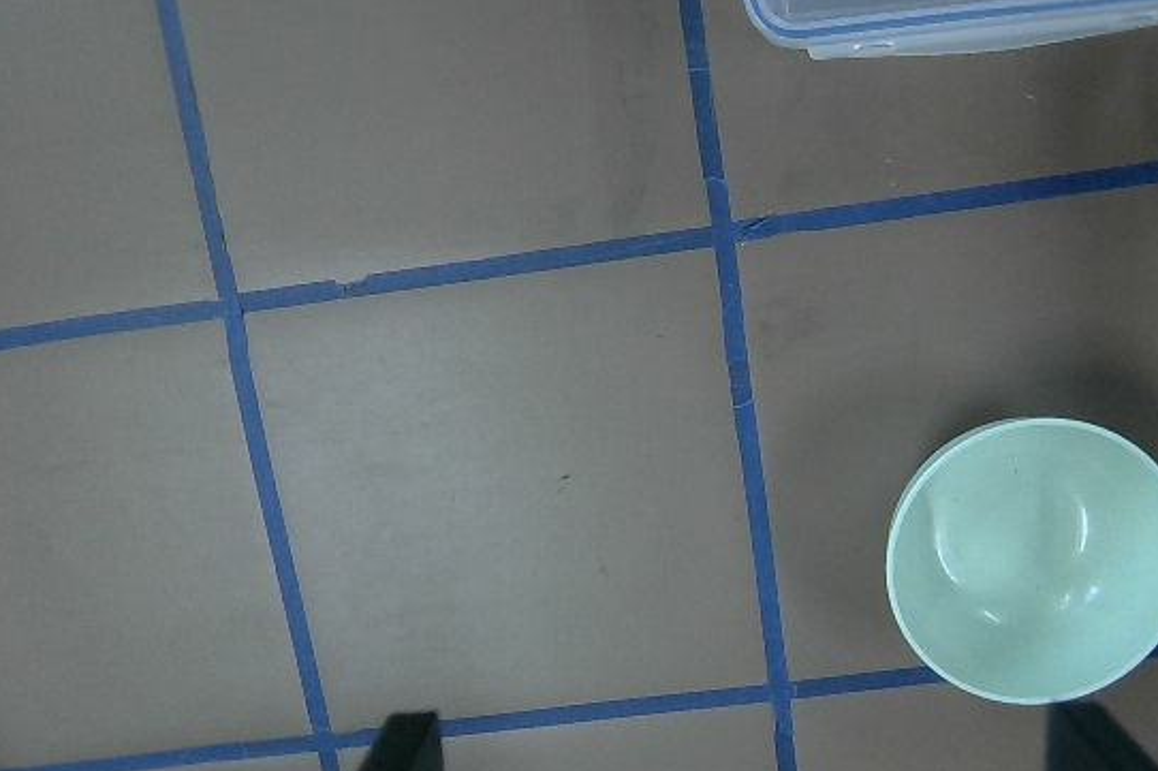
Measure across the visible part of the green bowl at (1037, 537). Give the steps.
Physical span ≈ 13.0 cm
Opposite edges: (1038, 419), (1038, 701)
Apparent span = 701 − 419 = 282 px
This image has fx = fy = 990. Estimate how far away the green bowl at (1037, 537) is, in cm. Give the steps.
Depth = focal length × physical span / apparent span = 990 × 13.0 / 282 = 45.6 cm
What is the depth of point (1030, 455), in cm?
48.1
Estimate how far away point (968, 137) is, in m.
0.463
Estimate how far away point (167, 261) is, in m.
0.487
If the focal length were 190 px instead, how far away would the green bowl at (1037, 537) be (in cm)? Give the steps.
Depth = focal length × physical span / apparent span = 190 × 13.0 / 282 = 8.8 cm
